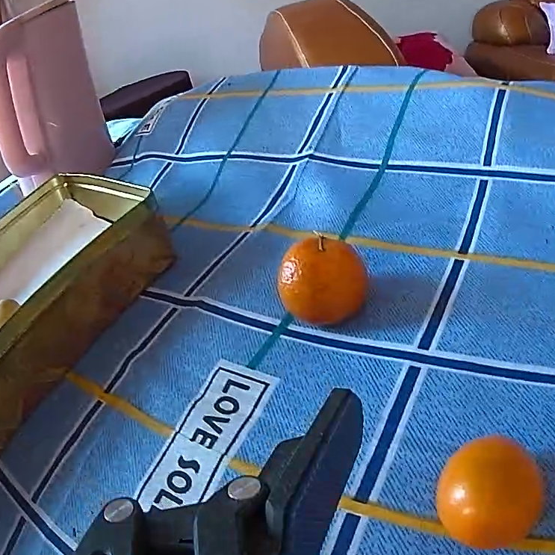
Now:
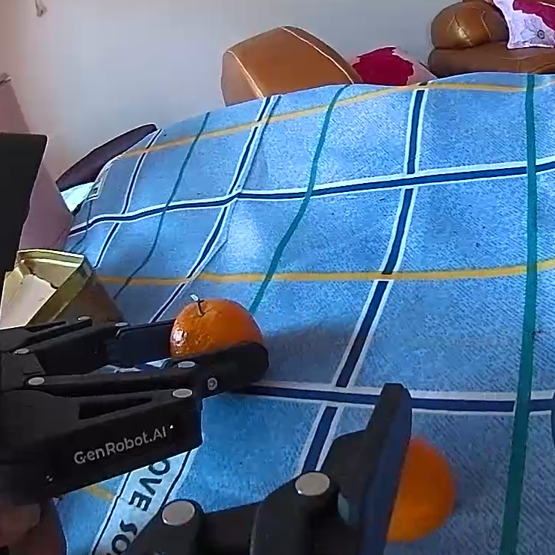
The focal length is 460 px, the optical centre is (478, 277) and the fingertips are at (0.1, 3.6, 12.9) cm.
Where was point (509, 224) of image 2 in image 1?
out of view
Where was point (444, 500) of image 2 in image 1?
[522, 456]
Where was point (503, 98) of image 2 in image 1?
out of view
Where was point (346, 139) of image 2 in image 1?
[426, 122]
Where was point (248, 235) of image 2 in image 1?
[320, 196]
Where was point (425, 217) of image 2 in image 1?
[499, 208]
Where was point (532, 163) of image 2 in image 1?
out of view
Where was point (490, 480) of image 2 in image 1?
out of view
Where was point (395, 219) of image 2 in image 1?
[470, 205]
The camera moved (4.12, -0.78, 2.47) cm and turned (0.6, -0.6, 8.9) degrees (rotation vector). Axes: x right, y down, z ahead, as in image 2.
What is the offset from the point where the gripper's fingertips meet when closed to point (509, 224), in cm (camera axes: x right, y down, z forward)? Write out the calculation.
Same point in image 1: out of view, so can't triangulate
Depth by eye ≈ 25.7 cm
Right of the camera = (x - centre x) · depth / focal length = (509 - 478) · 25.7 / 460 = 1.7 cm
Down from the camera = (y - centre y) · depth / focal length = (224 - 277) · 25.7 / 460 = -3.0 cm
From the fingertips = (right, down, depth) - fingertips = (1.7, -3.0, 25.7) - (0.1, 3.6, 12.9) = (1.6, -6.6, 12.8) cm
Between the fingers? no
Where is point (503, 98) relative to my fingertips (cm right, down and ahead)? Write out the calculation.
Same point in image 1: out of view, so can't triangulate
Depth by eye ≈ 30.2 cm
Right of the camera ≈ 1.8 cm
Down from the camera ≈ -12.4 cm
From the fingertips = (right, down, depth) - fingertips = (1.8, -12.4, 30.2) - (0.1, 3.6, 12.9) = (1.7, -16.0, 17.3) cm
Between the fingers? no
